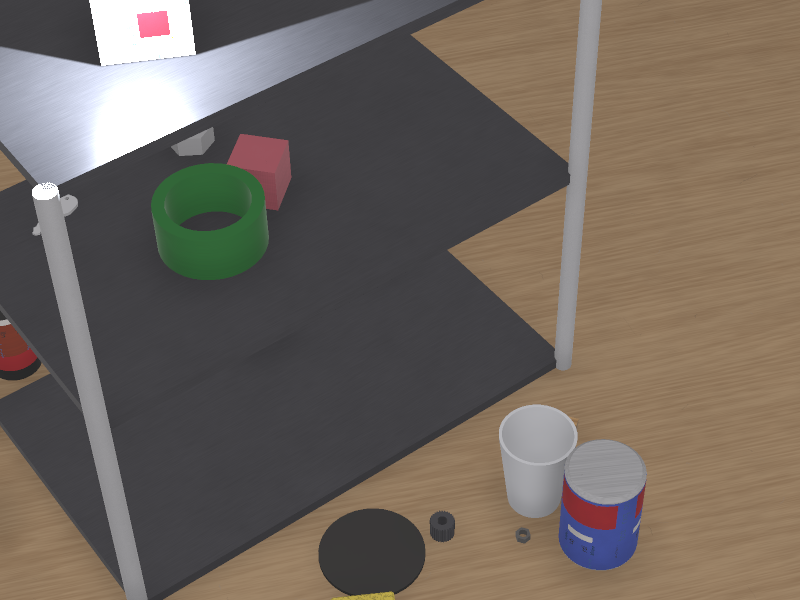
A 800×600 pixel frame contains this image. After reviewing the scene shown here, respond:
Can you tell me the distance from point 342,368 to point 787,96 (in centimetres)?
68.9

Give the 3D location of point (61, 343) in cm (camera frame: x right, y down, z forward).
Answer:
(-28.5, 3.7, 143.0)

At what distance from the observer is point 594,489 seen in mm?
1511

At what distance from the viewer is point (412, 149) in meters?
1.594

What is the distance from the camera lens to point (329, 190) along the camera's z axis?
5.105 ft

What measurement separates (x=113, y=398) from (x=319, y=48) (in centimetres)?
33.6

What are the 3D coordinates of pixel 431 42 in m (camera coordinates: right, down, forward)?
(0.040, -0.324, 2.141)

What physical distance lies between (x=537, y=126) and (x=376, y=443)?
0.526m

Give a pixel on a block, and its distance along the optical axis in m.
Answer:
[265, 164], 1.514 m

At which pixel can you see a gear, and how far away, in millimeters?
(442, 526), 1598 millimeters

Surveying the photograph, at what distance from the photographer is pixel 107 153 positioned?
1.208 metres

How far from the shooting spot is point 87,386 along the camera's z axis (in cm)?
131.7

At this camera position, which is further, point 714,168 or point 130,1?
point 714,168

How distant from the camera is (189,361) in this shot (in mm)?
1413

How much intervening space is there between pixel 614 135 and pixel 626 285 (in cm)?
24.8

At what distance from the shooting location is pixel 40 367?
1771 mm

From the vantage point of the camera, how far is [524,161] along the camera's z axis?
1.579 metres

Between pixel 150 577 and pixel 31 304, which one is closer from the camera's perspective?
pixel 31 304

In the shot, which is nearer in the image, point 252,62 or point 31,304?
point 252,62
